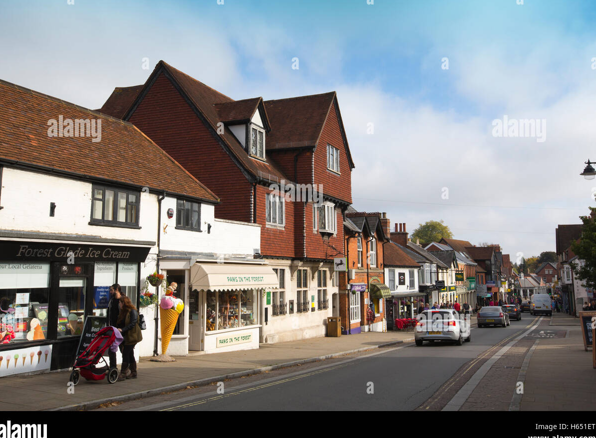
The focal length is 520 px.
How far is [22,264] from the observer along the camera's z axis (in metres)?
12.1

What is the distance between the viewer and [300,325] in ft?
83.5

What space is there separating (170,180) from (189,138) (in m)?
6.03

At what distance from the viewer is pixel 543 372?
13329mm

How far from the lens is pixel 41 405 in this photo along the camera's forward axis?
8886 millimetres

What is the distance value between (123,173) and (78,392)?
7.06 m

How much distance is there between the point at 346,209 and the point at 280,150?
5792 mm

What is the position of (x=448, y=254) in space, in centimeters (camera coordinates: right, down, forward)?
(1921, 455, 6609)

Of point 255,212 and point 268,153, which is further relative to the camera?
point 268,153

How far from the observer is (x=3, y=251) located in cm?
1148

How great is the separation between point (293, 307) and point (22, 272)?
1444cm

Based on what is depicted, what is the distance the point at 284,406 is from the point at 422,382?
13.8ft

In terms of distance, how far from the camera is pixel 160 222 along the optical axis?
16.2m

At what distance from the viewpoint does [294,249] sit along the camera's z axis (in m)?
24.7

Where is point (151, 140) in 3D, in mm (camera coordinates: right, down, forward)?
(-6056, -3262, 21418)

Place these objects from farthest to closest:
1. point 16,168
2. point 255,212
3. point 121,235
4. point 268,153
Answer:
point 268,153 > point 255,212 > point 121,235 > point 16,168

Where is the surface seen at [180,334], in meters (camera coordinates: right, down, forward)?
(-3.77, 3.73, 16.64)

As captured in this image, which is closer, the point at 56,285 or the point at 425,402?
the point at 425,402

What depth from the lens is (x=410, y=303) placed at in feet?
154

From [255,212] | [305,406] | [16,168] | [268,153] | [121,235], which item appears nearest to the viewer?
[305,406]

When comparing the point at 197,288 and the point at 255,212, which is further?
the point at 255,212

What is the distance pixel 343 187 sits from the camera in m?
28.9
